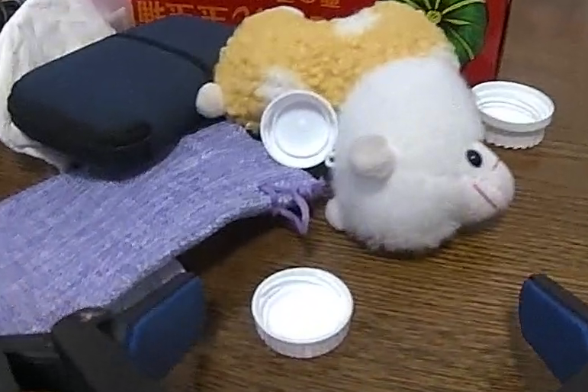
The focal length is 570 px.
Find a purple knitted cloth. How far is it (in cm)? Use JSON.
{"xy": [65, 245], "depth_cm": 17.4}
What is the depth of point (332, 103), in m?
0.219
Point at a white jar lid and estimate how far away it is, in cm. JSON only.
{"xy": [302, 308], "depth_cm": 16.3}
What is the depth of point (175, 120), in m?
0.213
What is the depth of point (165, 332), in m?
0.108
